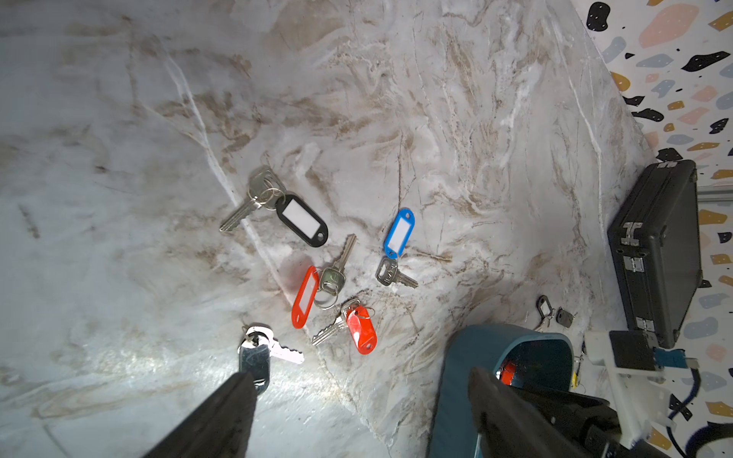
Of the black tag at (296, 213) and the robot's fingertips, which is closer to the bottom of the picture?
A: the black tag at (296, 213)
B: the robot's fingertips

B

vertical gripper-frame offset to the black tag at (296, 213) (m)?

Up by 0.014 m

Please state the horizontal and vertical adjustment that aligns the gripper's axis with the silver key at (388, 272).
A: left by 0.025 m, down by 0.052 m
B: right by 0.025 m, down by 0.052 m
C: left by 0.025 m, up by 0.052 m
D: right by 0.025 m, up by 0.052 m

B

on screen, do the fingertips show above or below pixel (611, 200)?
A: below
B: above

A

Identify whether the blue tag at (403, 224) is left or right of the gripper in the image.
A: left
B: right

B

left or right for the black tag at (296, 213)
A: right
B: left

B

